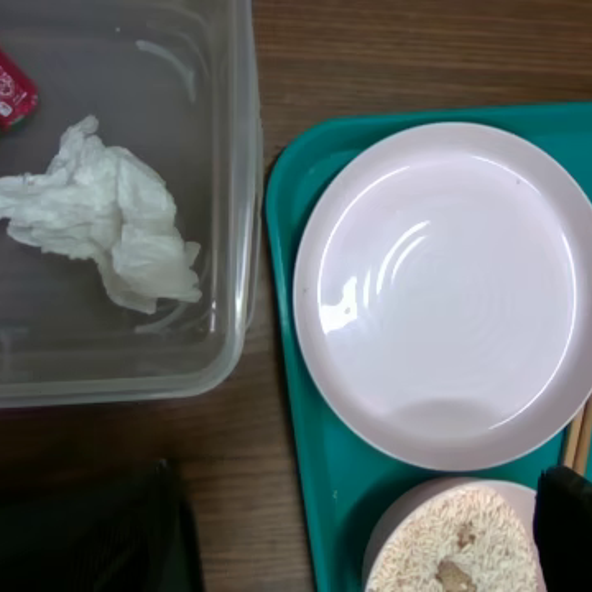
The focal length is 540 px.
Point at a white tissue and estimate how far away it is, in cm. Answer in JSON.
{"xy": [87, 211], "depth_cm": 22.6}
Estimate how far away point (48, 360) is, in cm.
25.4
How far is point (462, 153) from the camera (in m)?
0.29
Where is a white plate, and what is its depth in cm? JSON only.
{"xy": [457, 277], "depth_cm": 30.3}
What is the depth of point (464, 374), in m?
0.30
